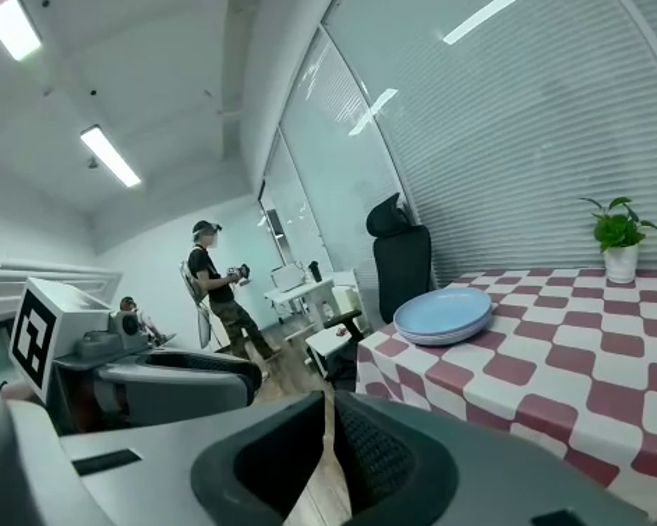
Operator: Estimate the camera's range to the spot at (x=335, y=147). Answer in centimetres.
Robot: About 134.6 cm from the camera.
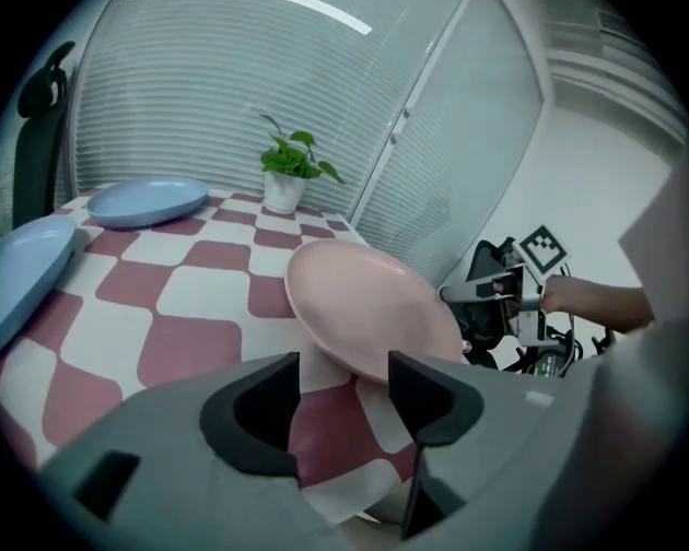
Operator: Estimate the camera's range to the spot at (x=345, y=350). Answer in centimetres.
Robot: About 15.1 cm from the camera.
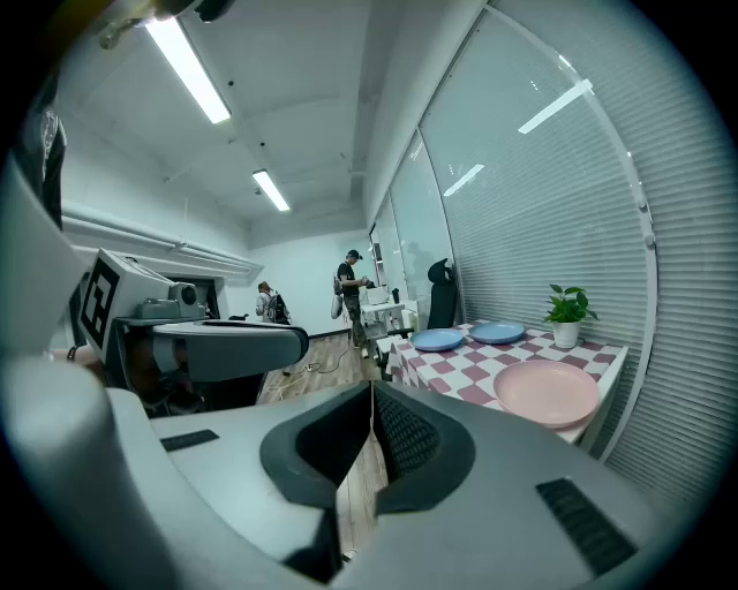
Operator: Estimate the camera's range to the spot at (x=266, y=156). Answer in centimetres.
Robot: About 206.1 cm from the camera.
